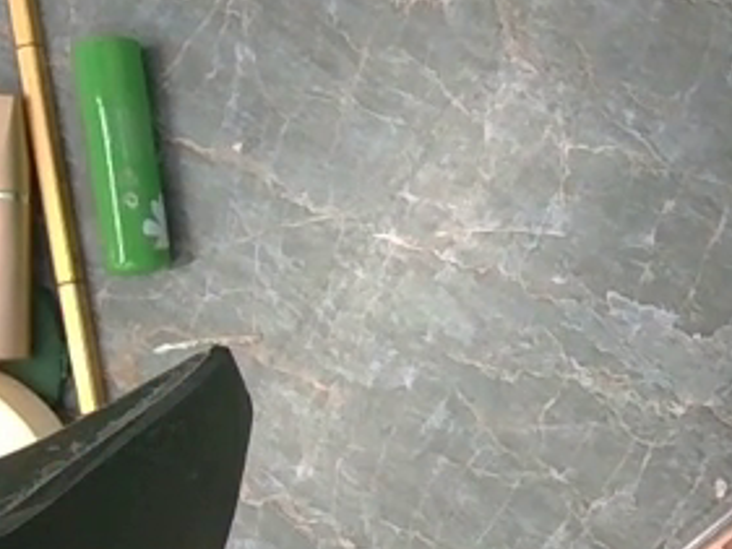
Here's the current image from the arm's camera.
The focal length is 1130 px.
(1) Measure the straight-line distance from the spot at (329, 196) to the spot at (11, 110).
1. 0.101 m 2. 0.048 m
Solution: 1. 0.101 m
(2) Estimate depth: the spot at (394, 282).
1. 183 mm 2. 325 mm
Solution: 2. 325 mm
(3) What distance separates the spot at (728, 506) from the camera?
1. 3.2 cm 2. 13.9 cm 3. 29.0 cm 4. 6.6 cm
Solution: 3. 29.0 cm
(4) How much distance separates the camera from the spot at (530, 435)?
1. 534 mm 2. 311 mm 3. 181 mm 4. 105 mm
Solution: 2. 311 mm
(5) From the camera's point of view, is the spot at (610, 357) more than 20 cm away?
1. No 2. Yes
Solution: 2. Yes
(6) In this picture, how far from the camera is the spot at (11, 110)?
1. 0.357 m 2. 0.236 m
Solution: 1. 0.357 m
